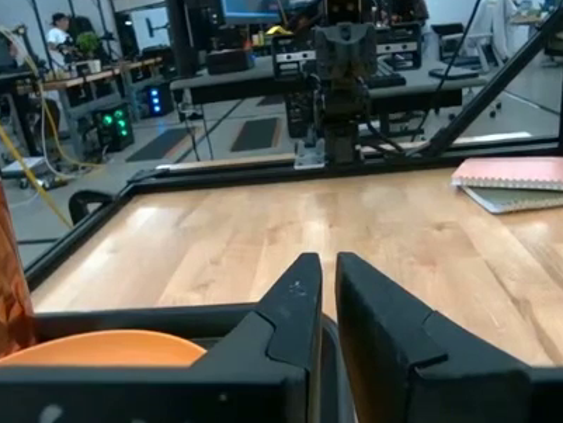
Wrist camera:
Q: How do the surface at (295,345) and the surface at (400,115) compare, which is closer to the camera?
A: That would be the surface at (295,345).
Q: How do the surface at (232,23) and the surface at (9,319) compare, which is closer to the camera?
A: That would be the surface at (9,319).
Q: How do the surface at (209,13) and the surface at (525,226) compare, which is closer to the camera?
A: That would be the surface at (525,226).
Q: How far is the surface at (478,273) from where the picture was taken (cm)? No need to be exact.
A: I'd estimate 45 cm.
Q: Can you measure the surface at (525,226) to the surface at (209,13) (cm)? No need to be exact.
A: About 93 cm.
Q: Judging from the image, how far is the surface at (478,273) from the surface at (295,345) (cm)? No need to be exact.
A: They're about 43 cm apart.
